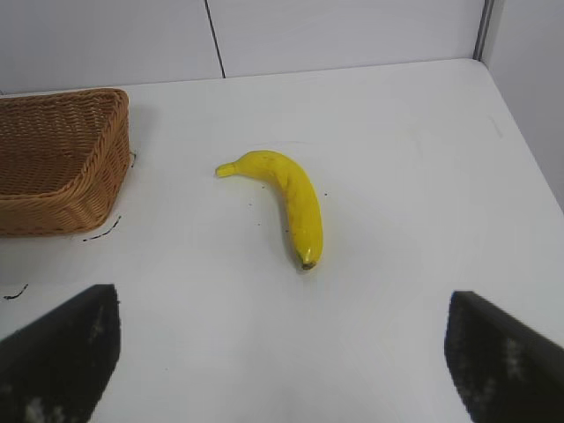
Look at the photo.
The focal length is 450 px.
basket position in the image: (x=62, y=198)
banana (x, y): (x=291, y=200)
